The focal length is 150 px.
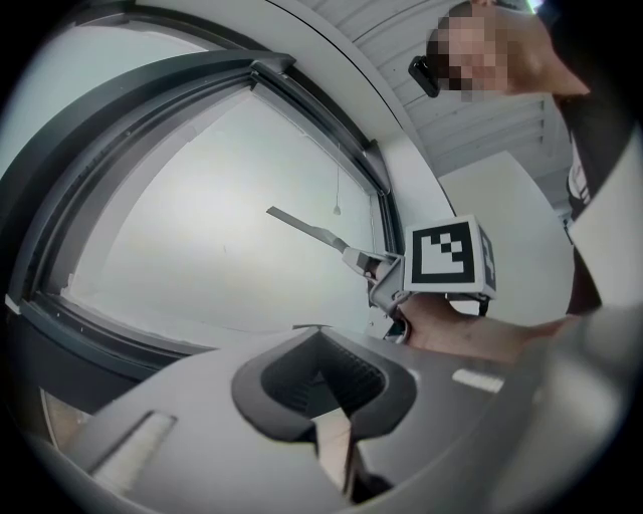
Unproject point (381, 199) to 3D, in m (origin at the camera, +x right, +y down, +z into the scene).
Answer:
(0.307, -0.296, 0.713)

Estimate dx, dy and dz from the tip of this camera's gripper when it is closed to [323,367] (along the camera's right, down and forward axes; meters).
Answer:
(-0.006, 0.027, -0.013)

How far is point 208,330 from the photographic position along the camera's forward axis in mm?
178

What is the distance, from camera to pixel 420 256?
4.39 inches

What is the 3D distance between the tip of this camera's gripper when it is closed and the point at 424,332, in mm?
91

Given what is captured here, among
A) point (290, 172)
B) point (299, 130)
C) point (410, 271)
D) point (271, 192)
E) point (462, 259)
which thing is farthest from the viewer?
point (299, 130)

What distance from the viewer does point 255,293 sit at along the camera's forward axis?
0.247 metres

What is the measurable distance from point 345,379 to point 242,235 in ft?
0.863

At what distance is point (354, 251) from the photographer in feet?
0.682

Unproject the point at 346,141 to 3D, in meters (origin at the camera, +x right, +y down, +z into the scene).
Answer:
(0.100, -0.460, 0.508)

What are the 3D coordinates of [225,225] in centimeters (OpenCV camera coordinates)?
(-16.5, -5.6, 23.6)

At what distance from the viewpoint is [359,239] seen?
56.3 centimetres

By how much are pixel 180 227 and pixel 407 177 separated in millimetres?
983

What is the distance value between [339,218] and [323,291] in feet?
0.865

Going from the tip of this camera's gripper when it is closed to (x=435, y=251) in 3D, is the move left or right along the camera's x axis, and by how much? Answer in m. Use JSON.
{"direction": "right", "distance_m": 0.082}

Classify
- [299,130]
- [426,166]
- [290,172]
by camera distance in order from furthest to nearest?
[426,166] → [299,130] → [290,172]

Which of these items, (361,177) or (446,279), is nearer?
(446,279)

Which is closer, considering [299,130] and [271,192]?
[271,192]

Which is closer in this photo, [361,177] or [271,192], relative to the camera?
[271,192]

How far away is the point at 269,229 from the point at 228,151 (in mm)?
206

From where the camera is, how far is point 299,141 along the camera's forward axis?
1.525ft

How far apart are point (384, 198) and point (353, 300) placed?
55.1cm

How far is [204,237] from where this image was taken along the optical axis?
0.677 feet

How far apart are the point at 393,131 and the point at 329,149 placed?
2.873 ft

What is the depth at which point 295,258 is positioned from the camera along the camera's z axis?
33.0cm

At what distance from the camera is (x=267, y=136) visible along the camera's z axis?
359mm

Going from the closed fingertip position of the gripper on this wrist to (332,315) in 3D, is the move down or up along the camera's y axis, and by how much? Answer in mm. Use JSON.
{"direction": "down", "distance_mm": 92}
